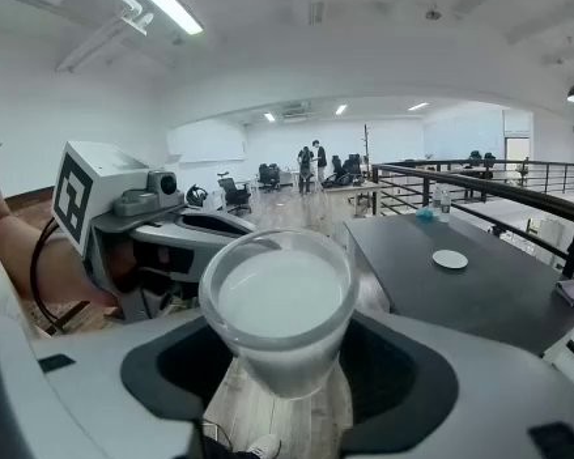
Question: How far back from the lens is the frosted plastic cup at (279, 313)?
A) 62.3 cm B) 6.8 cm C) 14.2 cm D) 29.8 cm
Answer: B) 6.8 cm

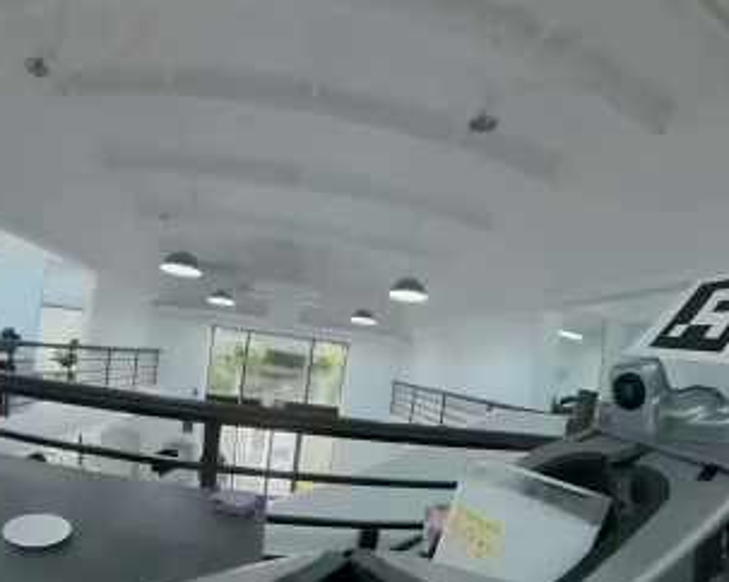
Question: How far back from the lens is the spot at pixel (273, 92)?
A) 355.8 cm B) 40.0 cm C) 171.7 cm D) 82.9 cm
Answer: A) 355.8 cm

